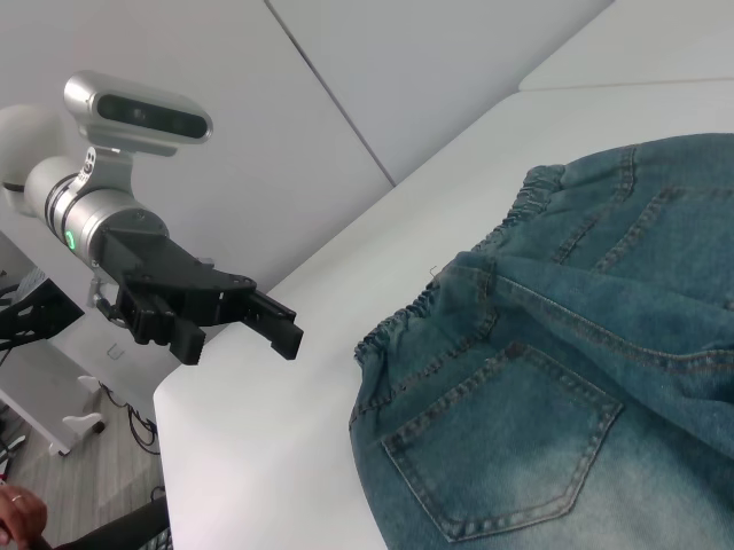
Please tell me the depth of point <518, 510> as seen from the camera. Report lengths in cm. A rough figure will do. 37 cm
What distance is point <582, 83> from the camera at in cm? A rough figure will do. 79 cm
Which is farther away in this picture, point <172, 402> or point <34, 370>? point <34, 370>
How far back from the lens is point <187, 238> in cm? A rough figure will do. 82 cm
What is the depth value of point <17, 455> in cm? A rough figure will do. 330 cm
